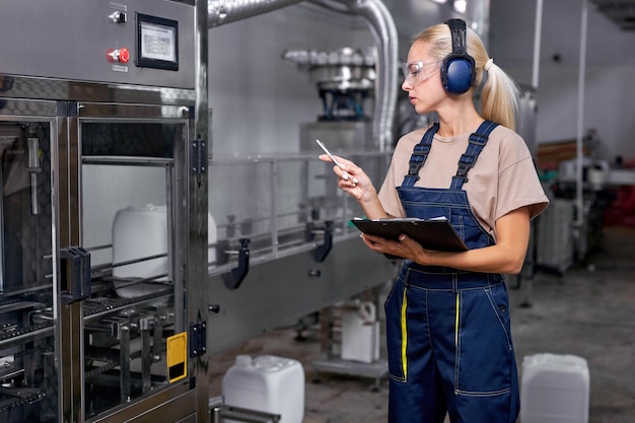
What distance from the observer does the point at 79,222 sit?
1.36 metres

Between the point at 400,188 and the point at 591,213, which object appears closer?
the point at 400,188

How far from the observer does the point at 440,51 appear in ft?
4.62

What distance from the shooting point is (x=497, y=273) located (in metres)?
1.41

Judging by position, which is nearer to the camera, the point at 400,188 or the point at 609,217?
the point at 400,188

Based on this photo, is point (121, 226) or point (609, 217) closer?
point (121, 226)

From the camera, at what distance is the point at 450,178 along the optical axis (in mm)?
1414

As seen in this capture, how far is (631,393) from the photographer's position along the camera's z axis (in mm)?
3412

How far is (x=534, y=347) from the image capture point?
4113 mm

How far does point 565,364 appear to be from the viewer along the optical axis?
9.61 ft

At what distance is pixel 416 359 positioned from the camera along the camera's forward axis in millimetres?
1451

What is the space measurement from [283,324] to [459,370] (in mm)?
1110

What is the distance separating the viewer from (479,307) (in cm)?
140

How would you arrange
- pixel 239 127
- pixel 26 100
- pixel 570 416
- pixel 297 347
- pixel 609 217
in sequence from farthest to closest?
pixel 609 217
pixel 239 127
pixel 297 347
pixel 570 416
pixel 26 100

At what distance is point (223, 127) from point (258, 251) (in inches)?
139

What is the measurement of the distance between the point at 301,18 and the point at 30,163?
5.94 meters

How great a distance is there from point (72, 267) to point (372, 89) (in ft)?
12.8

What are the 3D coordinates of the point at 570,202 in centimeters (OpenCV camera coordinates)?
(197, -7, 599)

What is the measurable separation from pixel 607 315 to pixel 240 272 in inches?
135

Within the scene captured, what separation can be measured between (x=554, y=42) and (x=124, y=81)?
939 cm

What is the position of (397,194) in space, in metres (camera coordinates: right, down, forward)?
(0.16, -0.03, 1.52)

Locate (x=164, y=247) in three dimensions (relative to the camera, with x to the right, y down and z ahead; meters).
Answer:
(-0.38, 0.09, 1.89)

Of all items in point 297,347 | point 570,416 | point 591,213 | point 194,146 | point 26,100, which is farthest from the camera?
point 591,213
